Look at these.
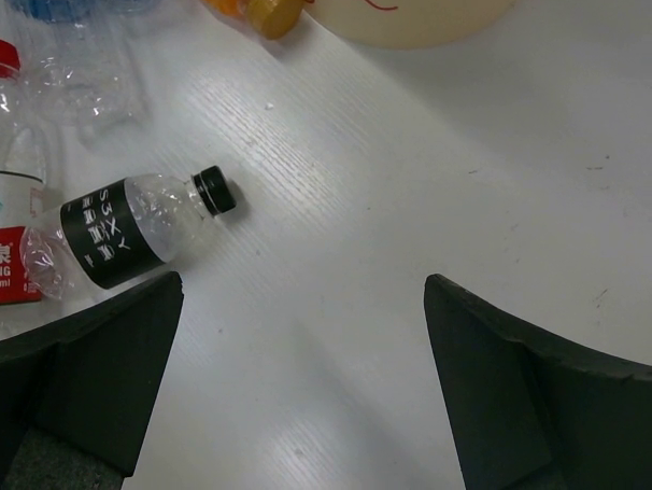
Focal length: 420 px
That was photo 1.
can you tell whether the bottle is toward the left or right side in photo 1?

left

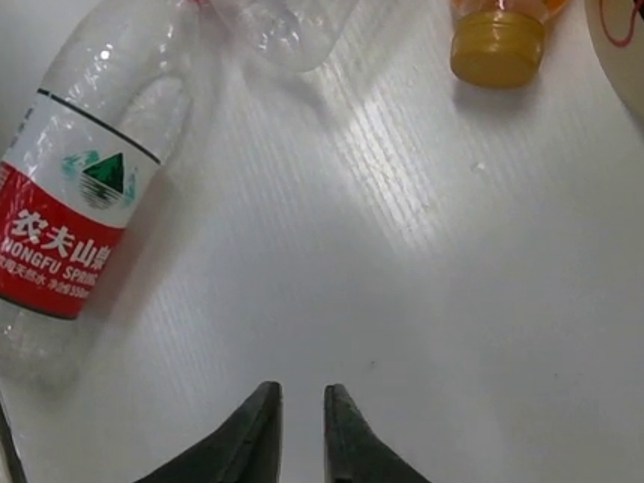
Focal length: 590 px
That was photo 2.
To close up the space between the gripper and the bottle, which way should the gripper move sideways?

left

